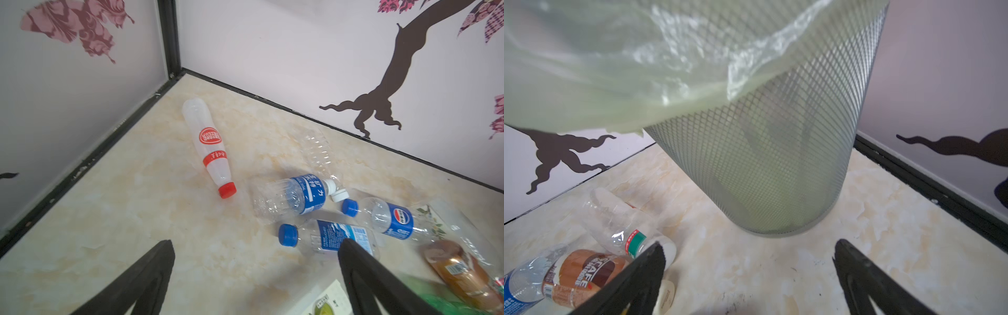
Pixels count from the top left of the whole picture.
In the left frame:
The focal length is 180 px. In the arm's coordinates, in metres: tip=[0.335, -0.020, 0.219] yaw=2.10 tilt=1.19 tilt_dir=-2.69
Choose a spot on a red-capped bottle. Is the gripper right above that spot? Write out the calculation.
Red-capped bottle: pixel (210, 147)
Where the gripper would land: (225, 292)
Gap right in the picture ≈ -0.049 m
Gap up in the picture ≈ 0.197 m
Picture right, in the arm's axes = (cos(yaw), sin(yaw)) = (cos(2.10), sin(2.10)) = (-0.505, 0.863)
Picture up, in the arm's axes = (-sin(yaw), cos(yaw)) = (-0.863, -0.505)
Move = gap right × picture right + gap up × picture up = -0.049 × (-0.505, 0.863) + 0.197 × (-0.863, -0.505) = (-0.145, -0.142) m
Goal = tip + move = (0.335, -0.020) + (-0.145, -0.142) = (0.190, -0.162) m
Distance to move = √((-0.145)² + (-0.142)²) = 0.203 m
Lined up (within 0.02 m)? 0.203 ≥ 0.02, so no
